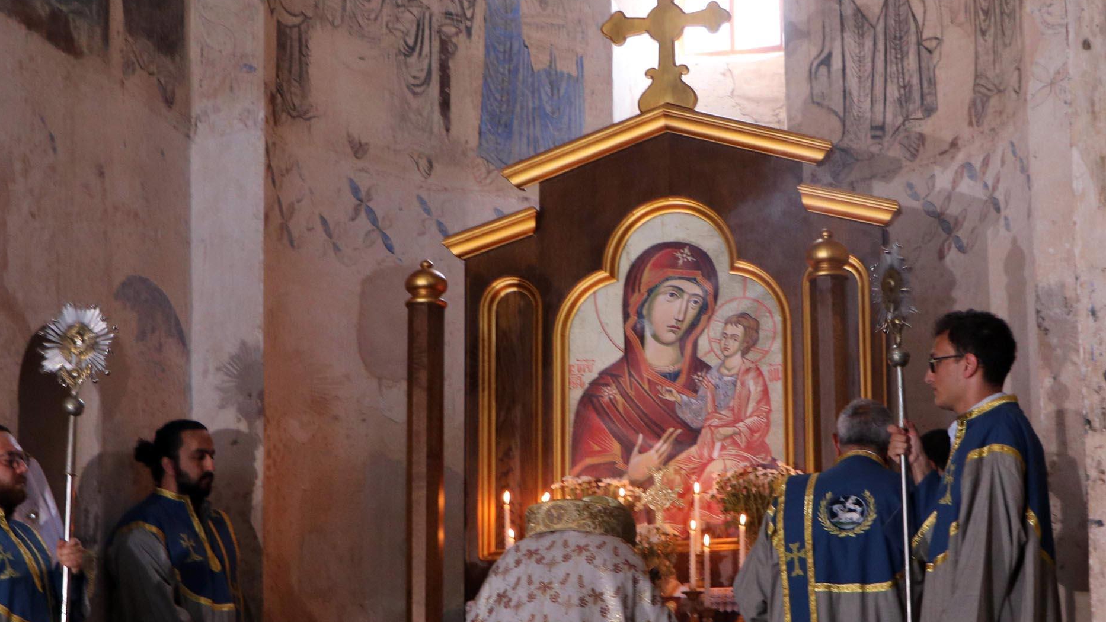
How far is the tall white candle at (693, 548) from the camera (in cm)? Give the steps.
Endpoints: (694, 517), (693, 588)
True span ≈ 30.8 cm
Apparent span = √((694 - 693)² + (588 - 517)²) = 71 px
Focal length ≈ 1790 px
Distance = focal length × true span / apparent span = 1790 × 30.8 / 71 = 776.5 cm
